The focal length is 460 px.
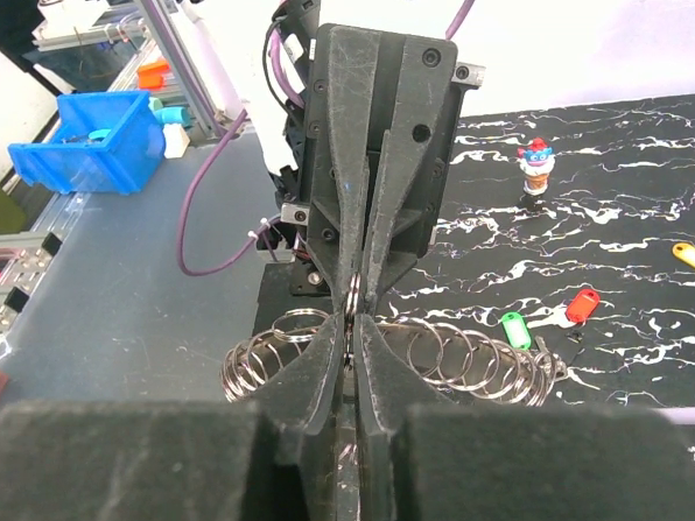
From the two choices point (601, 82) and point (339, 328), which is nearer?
point (339, 328)

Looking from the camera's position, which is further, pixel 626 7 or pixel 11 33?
pixel 11 33

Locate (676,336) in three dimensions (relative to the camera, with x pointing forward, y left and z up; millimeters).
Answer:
(464, -342, -79)

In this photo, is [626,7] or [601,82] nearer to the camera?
[626,7]

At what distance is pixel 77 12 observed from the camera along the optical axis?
1.20 metres

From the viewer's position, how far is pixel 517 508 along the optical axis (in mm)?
29

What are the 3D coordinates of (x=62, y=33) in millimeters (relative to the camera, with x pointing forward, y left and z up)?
(1190, 742, 591)

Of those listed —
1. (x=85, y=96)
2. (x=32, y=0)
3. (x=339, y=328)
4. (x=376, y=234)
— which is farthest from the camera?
(x=32, y=0)

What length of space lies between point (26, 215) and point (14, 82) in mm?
699

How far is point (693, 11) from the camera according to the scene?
25.08 inches

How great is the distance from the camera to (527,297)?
1.727ft

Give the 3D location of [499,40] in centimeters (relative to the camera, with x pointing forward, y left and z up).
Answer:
(69.2, -23.3, 33.7)

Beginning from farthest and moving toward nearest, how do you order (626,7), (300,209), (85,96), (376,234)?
(85,96), (626,7), (300,209), (376,234)

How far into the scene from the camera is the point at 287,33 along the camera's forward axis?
0.888 ft

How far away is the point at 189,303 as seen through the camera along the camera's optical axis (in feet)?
2.05

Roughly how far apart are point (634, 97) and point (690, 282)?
35.3 cm

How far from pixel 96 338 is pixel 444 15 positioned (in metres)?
0.68

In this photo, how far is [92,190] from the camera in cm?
83.4

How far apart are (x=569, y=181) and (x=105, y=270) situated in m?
0.69

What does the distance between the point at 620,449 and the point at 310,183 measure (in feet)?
0.68

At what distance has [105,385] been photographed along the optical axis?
57.2 cm

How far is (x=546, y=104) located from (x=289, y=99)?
1.804ft

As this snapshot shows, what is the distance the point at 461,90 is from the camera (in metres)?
0.21
